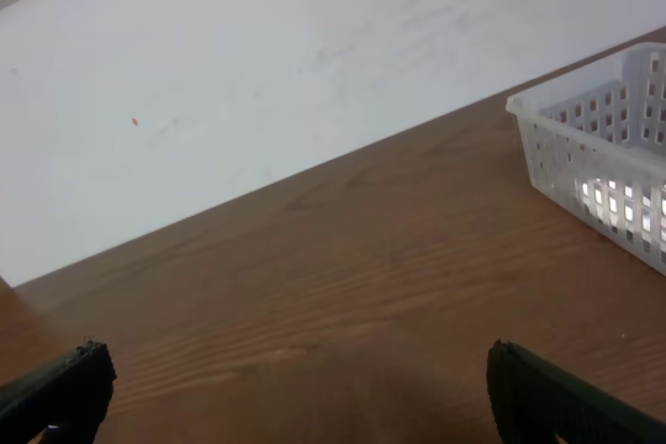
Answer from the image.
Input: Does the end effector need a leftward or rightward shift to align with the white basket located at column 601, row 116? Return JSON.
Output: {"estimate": "right"}
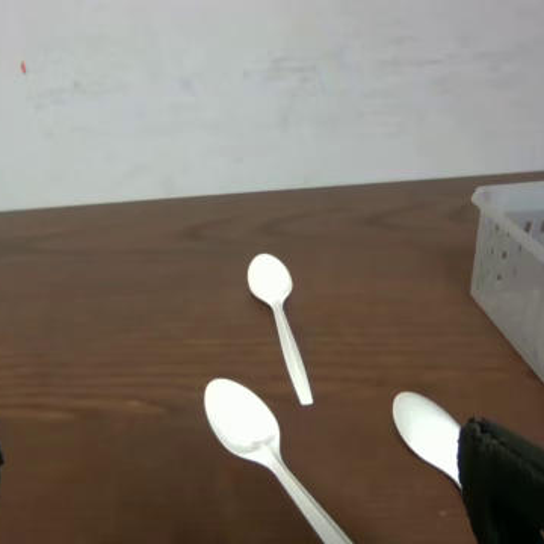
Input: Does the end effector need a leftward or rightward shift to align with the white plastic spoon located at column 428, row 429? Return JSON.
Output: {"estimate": "right"}
